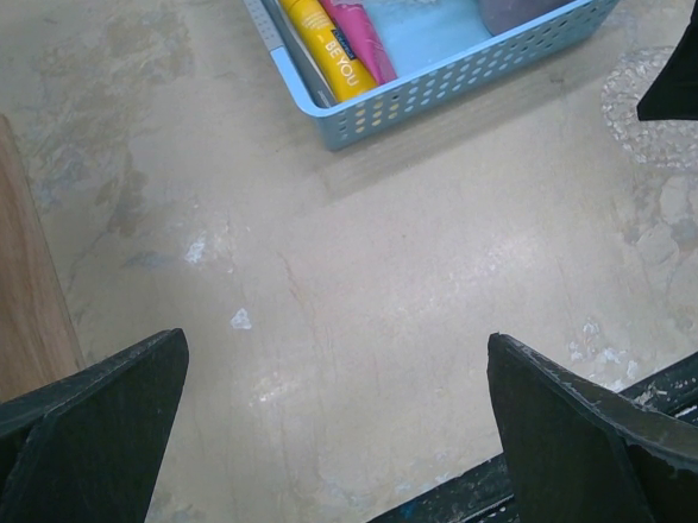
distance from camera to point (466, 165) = 43.6 cm
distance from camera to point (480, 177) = 43.3 cm
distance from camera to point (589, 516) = 8.1 cm
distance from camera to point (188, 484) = 39.3 cm
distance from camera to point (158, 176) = 44.4 cm
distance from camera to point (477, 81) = 43.3 cm
